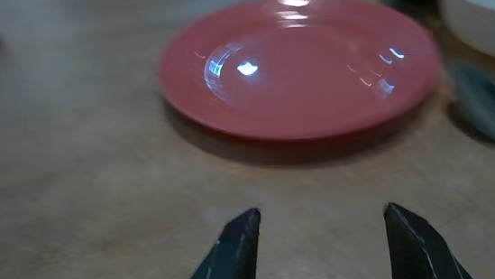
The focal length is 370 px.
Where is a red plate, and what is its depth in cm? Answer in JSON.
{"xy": [289, 67], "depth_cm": 27.6}
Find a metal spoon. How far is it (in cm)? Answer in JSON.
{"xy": [483, 104], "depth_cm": 21.7}
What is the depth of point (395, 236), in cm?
9.7
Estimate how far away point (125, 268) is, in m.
0.171
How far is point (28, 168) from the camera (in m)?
0.220
